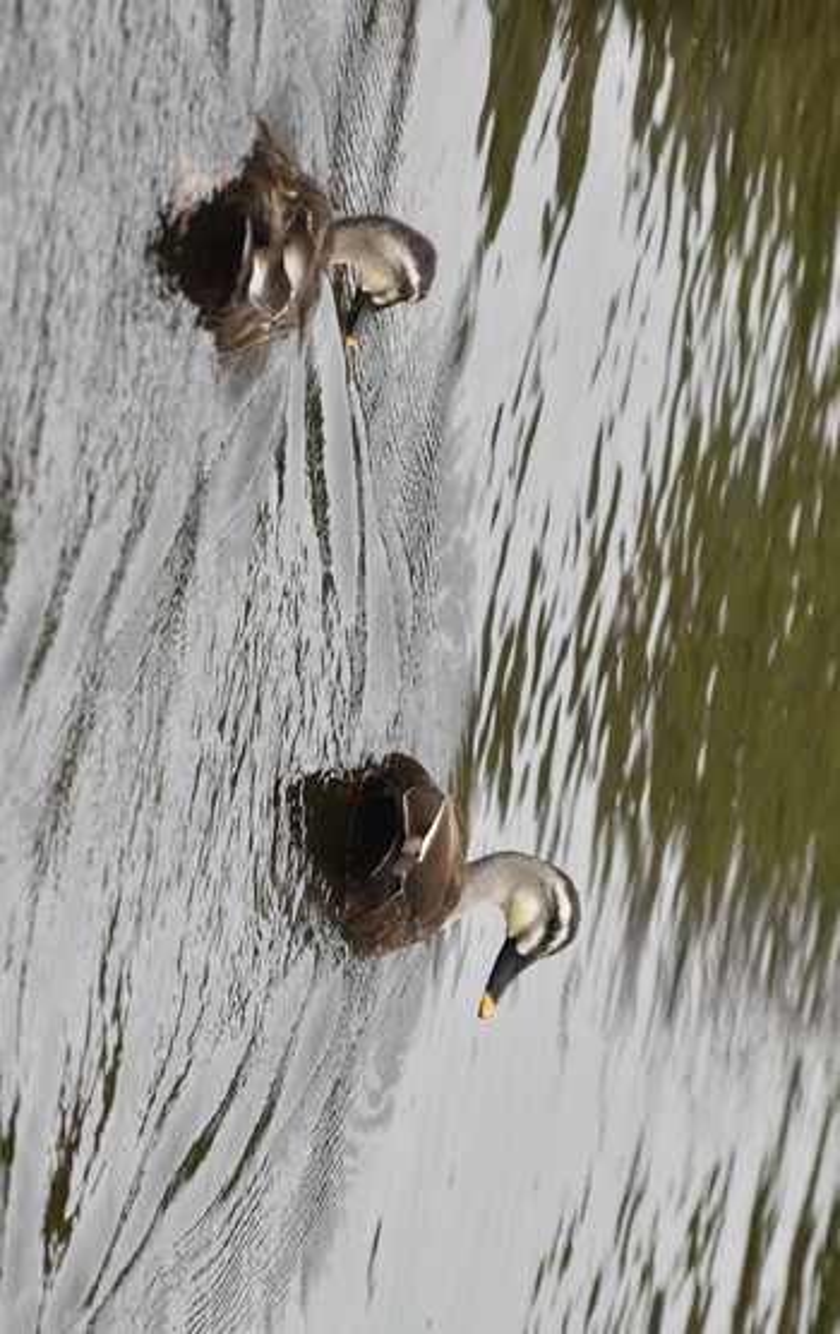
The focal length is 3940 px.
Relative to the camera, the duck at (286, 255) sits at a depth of 3.248 metres.
